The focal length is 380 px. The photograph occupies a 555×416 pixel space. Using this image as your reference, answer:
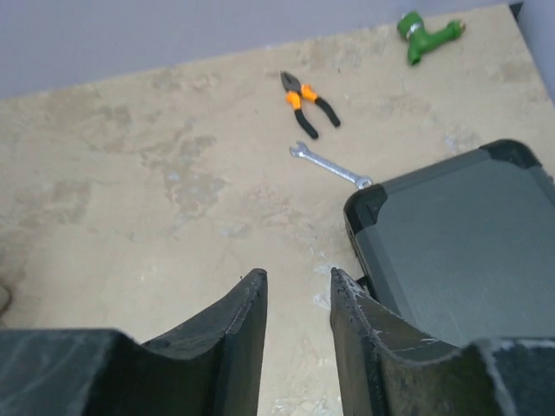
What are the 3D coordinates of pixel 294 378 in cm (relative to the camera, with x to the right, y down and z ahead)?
(2.0, 20.0, 43.7)

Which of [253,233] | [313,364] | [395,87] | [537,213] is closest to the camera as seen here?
[537,213]

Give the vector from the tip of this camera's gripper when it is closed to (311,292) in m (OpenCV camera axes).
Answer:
(0.035, 0.079, 0.326)

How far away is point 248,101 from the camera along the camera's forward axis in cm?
62.7

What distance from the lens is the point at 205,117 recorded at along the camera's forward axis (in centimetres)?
63.3

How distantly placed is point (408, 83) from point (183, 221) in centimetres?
40.2

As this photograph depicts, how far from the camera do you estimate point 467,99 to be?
0.537 m

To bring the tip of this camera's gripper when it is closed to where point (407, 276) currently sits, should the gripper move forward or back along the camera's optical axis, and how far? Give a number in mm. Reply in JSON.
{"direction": "forward", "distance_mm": 210}

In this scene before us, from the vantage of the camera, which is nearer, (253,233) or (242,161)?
(253,233)

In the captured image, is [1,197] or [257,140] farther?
[1,197]

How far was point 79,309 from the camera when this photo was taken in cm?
53.6

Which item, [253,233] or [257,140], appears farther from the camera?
[257,140]

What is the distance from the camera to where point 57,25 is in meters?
0.627

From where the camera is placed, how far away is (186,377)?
0.045 meters

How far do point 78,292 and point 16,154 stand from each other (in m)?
0.311

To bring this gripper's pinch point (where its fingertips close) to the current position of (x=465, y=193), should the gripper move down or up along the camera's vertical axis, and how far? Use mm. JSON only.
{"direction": "up", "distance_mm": 43}

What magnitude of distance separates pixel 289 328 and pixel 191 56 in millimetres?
506

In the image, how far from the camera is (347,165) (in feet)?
1.762

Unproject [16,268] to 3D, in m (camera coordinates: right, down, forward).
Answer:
(-0.392, 0.091, 0.588)

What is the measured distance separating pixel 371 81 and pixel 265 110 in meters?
0.175

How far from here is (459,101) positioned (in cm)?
53.9

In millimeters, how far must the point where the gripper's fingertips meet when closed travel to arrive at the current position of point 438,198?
285

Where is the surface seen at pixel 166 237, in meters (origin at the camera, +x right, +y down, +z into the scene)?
(-0.159, 0.042, 0.554)

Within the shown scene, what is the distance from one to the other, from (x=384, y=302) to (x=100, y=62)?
643 mm

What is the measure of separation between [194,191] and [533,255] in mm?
442

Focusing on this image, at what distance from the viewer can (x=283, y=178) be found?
0.552 metres

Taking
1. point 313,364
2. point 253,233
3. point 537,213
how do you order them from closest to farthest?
point 537,213
point 313,364
point 253,233
